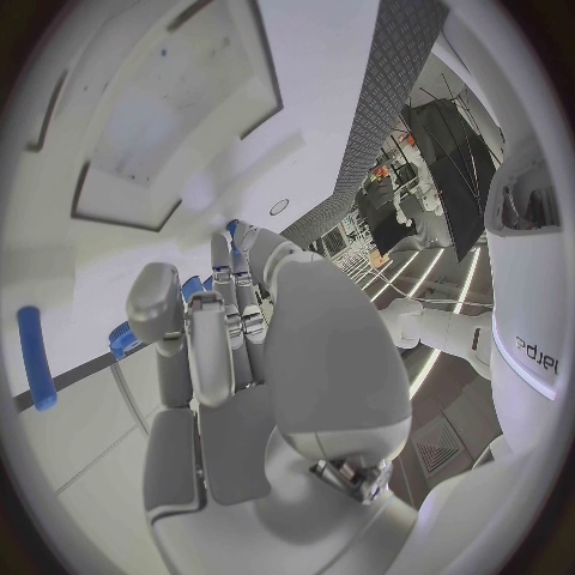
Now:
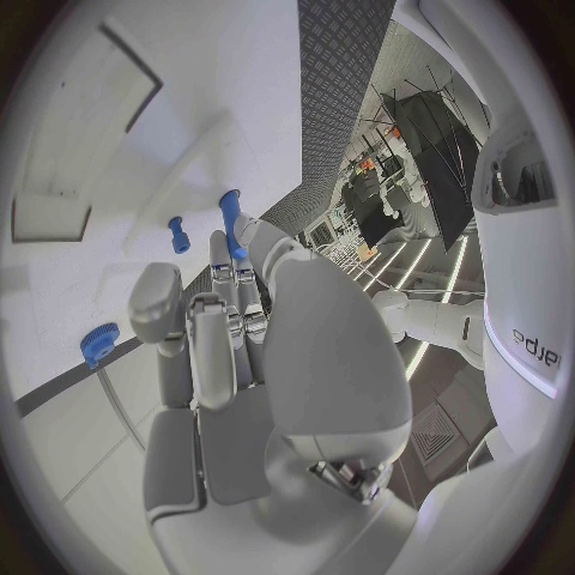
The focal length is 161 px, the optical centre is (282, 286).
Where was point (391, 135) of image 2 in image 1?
[405, 143]
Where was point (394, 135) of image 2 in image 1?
[409, 143]
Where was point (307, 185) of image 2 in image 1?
[335, 193]
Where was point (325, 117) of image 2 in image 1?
[365, 132]
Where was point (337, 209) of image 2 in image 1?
[349, 214]
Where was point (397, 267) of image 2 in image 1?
[408, 276]
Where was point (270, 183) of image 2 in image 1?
[310, 190]
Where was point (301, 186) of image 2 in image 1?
[332, 195]
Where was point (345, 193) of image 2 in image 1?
[359, 199]
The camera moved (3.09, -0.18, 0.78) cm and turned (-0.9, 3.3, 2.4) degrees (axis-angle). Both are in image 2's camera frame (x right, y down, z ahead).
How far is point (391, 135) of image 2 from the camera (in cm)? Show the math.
Match in image 1: (405, 143)
Lens distortion: too large to triangulate
Depth by eye ≈ 144.1 cm
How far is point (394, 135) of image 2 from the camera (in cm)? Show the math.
Match in image 1: (409, 143)
Lens distortion: too large to triangulate
Depth by eye ≈ 143.7 cm
